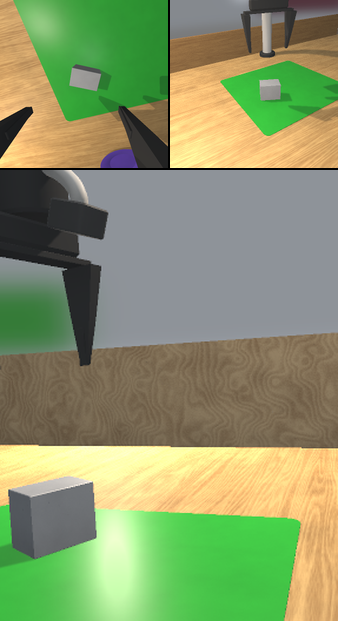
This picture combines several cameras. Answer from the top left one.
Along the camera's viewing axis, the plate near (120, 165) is 38.5 cm out.
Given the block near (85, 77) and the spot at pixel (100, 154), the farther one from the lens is the spot at pixel (100, 154).
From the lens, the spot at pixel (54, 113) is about 32.9 cm away.
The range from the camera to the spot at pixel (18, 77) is 29.8 cm.
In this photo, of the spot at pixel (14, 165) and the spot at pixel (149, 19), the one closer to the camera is the spot at pixel (149, 19).
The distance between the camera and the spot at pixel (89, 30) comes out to 24.0 cm.
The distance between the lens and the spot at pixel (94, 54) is 25.7 cm.
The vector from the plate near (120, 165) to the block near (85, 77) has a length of 40.2 cm.
